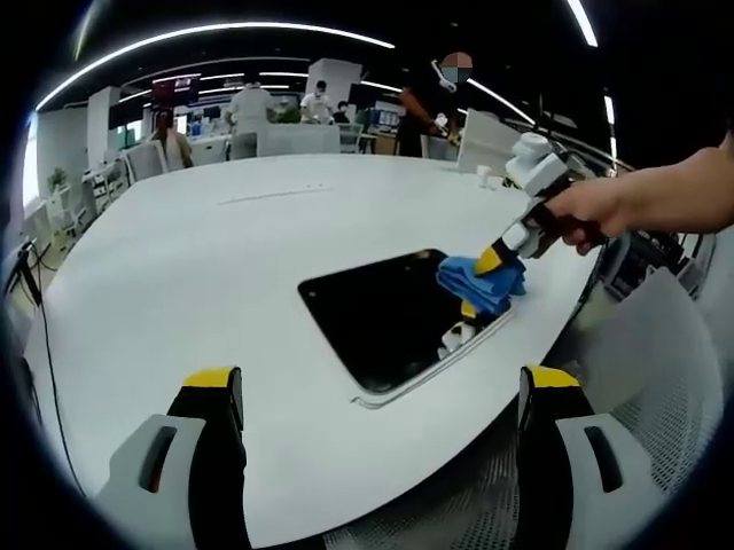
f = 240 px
Compare the depth of pixel (435, 134) and the blue cleaning cloth near (479, 283). Which is farther? -> pixel (435, 134)
What distance separates the round white table near (207, 264) from the camera? Round it. -> 0.30 metres
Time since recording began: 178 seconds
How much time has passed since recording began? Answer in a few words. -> 178 seconds
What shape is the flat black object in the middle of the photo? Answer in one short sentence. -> It is a rectangle with rounded corners.
Pixel (338, 209) and pixel (481, 135): how much farther off is the second one? Round it. -> 0.68 metres
Compute the depth of pixel (561, 340) in camera coordinates. Round it. -> 0.25 metres
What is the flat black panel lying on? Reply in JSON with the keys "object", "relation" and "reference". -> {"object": "flat black panel", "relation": "on", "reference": "white table"}
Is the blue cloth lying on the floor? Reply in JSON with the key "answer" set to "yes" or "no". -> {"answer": "no"}
